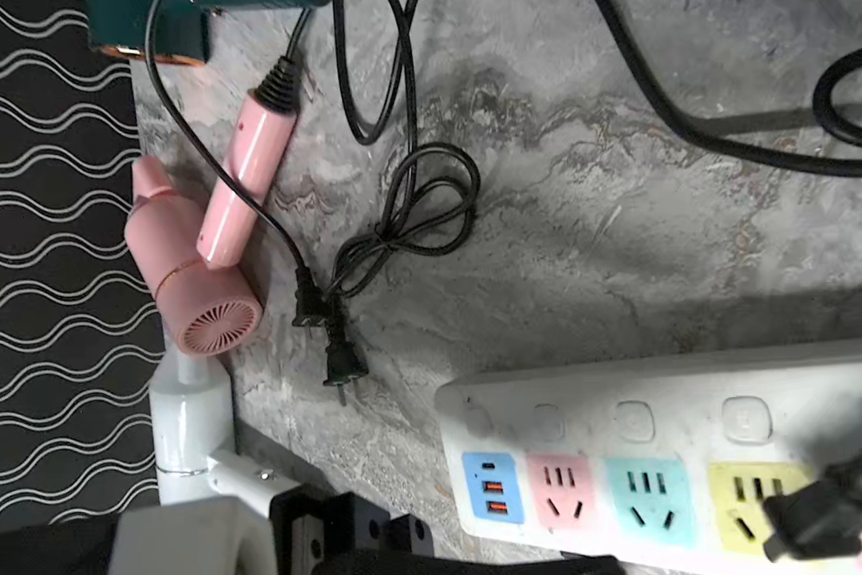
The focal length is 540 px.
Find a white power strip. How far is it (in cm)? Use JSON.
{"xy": [630, 461], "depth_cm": 22.0}
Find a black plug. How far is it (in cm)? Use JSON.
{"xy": [822, 517], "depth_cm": 16.8}
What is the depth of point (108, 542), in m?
0.118
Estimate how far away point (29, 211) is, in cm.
53.2
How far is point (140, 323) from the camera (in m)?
0.627
